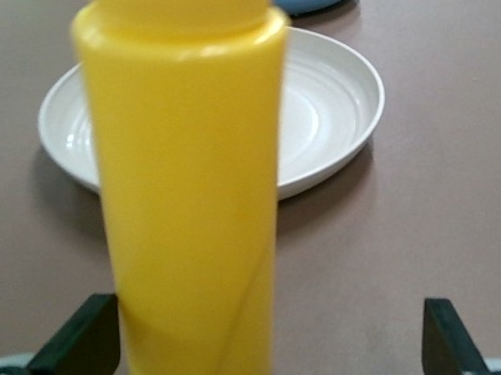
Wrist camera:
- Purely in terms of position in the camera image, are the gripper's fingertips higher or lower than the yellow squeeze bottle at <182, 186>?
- Lower.
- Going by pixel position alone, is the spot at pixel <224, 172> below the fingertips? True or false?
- False.
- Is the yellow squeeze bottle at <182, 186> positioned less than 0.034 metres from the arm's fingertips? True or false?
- False.
